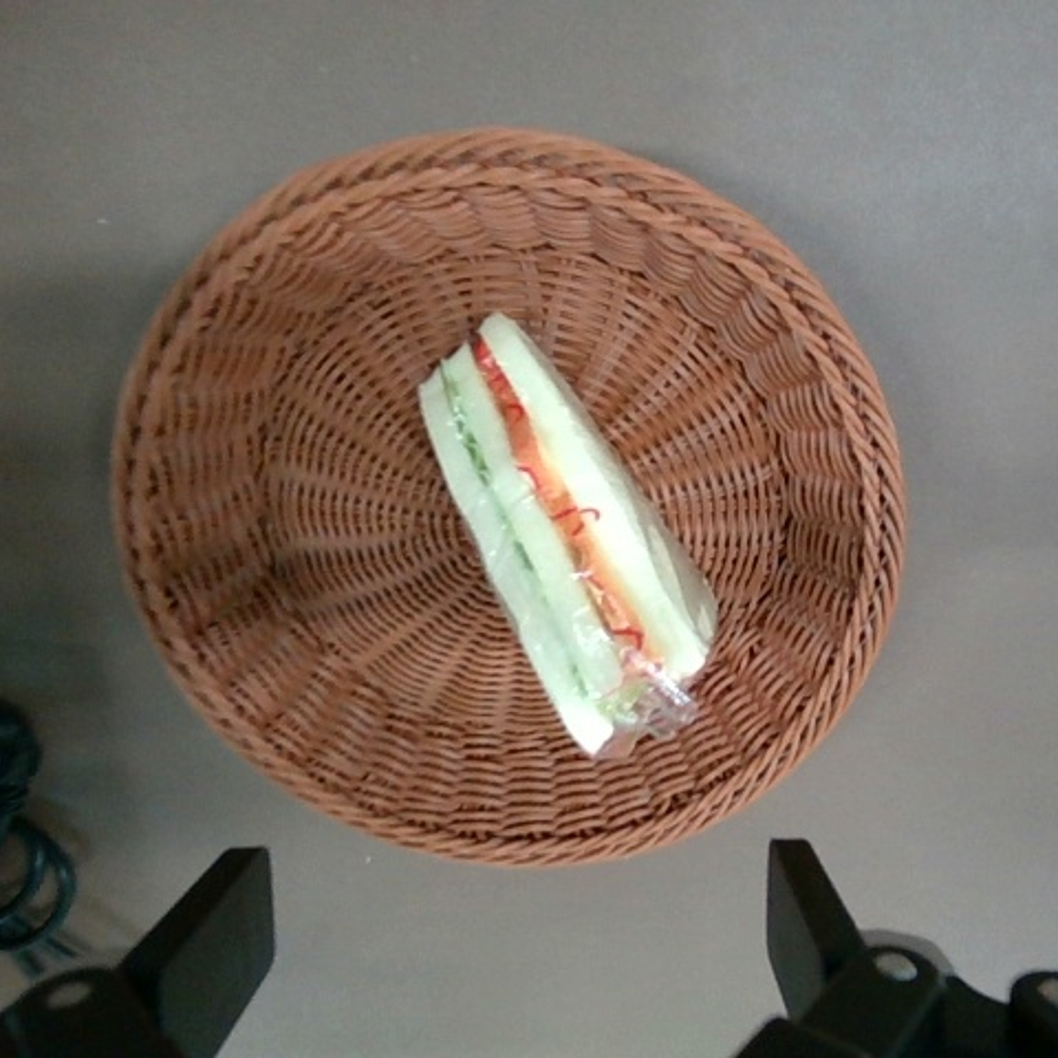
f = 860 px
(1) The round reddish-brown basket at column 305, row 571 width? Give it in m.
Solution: 0.283 metres
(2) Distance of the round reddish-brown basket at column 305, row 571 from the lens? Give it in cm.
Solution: 36.3 centimetres
